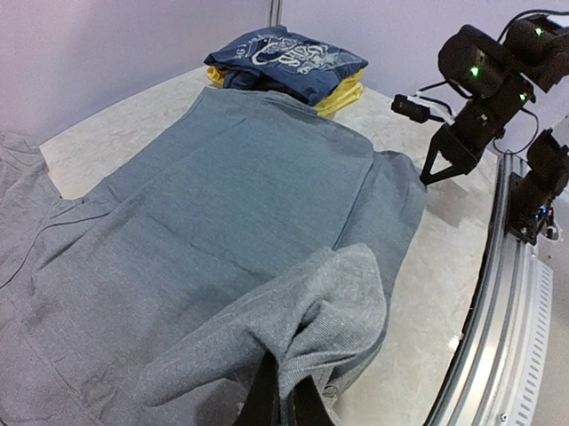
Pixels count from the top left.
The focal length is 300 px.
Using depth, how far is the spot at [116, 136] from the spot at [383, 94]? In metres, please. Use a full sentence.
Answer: In the real scene, the spot at [116, 136] and the spot at [383, 94] are separated by 0.644 m, point to point.
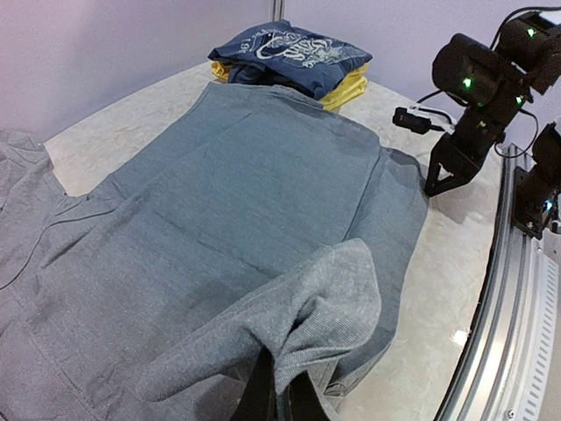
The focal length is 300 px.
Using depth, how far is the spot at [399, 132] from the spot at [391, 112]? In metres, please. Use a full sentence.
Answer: In the real scene, the spot at [399, 132] and the spot at [391, 112] are separated by 0.073 m, point to point.
